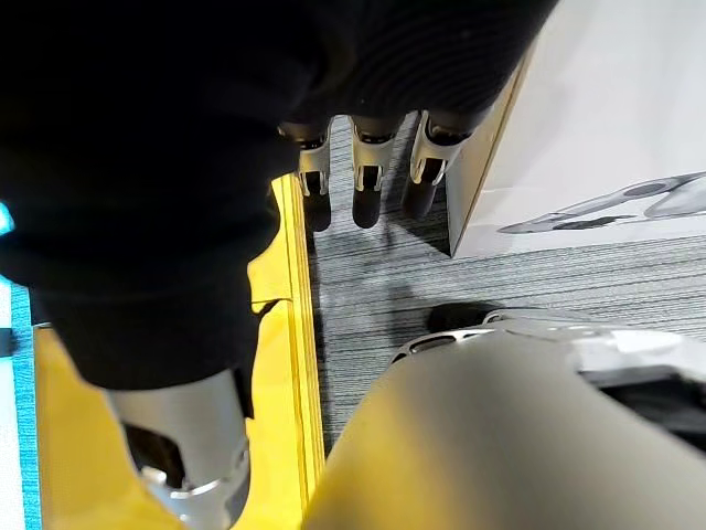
Order the surface at (574, 459) and the surface at (295, 274) by distance to the camera: which is closest?
=> the surface at (574, 459)
Which object has the greater depth, the surface at (487, 419) or the surface at (579, 219)?
=> the surface at (579, 219)
Work out how far the surface at (655, 213) is from the camera's viewpoint. (in mm)
=> 351 millimeters
